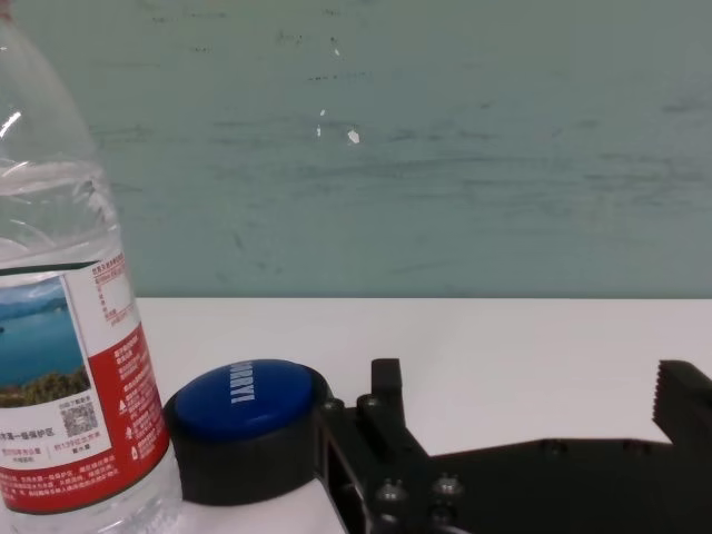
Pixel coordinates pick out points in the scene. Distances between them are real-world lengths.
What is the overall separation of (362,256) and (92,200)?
0.296 meters

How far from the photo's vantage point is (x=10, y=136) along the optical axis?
0.215 meters

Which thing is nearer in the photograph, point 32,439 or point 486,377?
point 32,439

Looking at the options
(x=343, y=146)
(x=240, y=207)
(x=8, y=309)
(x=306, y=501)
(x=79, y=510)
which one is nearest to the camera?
(x=8, y=309)

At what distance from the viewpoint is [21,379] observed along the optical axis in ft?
0.726

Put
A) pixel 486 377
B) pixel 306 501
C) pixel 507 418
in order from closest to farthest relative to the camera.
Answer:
pixel 306 501 → pixel 507 418 → pixel 486 377

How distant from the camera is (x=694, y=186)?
0.434 metres

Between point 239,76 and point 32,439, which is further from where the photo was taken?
point 239,76

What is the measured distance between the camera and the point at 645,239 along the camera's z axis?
0.454 m

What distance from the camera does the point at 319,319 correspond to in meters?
0.490

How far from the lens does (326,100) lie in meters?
0.480

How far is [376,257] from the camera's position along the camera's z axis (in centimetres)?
51.1

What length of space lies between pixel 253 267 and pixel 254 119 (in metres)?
0.118

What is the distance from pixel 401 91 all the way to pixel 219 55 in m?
0.137

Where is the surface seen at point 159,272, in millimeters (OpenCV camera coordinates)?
(-174, -3, 570)

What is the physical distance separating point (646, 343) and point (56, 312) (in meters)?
0.325

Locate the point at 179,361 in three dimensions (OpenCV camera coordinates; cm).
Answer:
(-12.4, 5.6, 44.8)

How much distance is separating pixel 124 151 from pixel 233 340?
0.189 m

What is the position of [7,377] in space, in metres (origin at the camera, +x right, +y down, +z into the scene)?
(-0.117, 0.033, 0.221)

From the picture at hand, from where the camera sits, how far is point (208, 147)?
518 mm

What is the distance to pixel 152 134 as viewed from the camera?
0.527 metres

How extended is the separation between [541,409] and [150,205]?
357 mm
